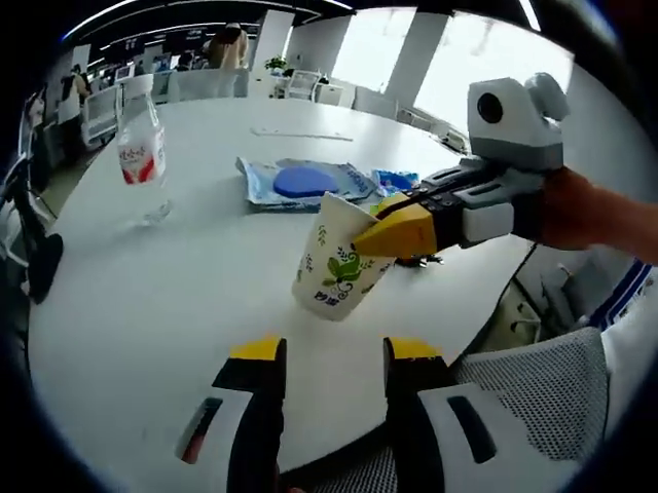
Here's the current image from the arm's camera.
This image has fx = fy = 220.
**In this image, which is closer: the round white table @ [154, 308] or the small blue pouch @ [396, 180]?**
The round white table is in front.

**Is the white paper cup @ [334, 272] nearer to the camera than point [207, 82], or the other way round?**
The white paper cup @ [334, 272] is the nearer one.

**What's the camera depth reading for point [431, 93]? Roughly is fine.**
212 cm from the camera.

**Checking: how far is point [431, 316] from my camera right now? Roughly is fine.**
Its depth is about 22 cm.

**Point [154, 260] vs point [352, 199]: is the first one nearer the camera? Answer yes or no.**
Yes

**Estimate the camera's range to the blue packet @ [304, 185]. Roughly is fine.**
It's 31 cm away.

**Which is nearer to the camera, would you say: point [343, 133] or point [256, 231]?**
Point [256, 231], it seems.

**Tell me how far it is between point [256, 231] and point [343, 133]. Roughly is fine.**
About 53 cm, straight-line.

